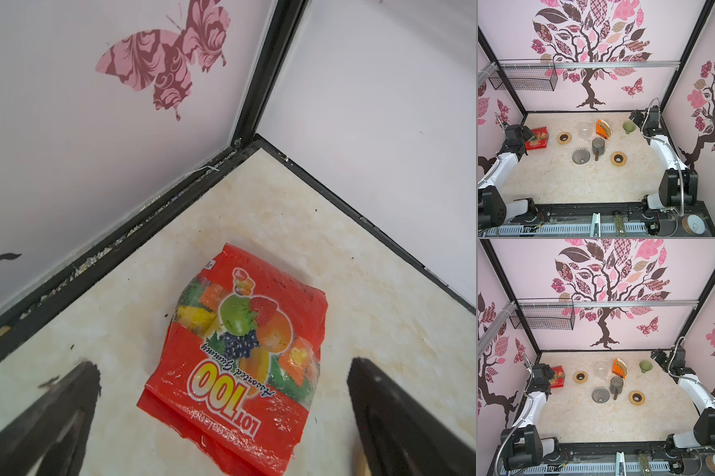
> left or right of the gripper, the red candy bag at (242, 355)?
right
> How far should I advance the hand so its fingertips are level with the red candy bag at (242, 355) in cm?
around 10.7 cm
